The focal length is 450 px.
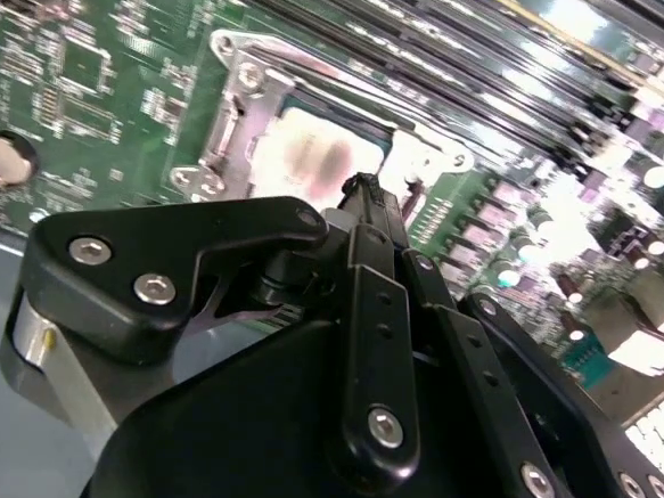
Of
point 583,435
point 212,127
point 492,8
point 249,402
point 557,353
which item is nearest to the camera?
point 249,402

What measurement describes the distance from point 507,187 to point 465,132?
0.027m

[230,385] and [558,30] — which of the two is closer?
[230,385]

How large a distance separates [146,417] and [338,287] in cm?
5.3

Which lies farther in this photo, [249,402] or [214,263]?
[214,263]

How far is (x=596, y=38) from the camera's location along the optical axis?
0.145 metres

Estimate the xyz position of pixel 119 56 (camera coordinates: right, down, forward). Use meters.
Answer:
(-0.077, -0.069, 0.160)

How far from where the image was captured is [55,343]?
7.4 centimetres

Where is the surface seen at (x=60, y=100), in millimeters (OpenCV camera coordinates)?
(-103, -57, 170)

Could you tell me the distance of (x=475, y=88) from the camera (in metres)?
0.155

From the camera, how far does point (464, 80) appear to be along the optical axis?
0.154 metres

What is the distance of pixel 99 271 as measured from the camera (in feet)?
0.236

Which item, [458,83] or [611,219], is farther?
[611,219]

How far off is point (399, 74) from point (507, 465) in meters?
0.127

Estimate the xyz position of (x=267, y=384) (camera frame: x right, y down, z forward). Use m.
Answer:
(-0.010, 0.022, 0.073)

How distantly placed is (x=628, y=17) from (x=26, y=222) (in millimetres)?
247

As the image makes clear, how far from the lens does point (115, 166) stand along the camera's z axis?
18.3cm

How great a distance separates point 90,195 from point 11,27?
66 mm

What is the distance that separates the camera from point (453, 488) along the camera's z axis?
0.070 metres

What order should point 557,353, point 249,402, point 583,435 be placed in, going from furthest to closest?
point 557,353, point 583,435, point 249,402

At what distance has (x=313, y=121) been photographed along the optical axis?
159 mm

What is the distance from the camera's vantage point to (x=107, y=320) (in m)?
0.069

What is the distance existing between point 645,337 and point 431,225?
9.5cm
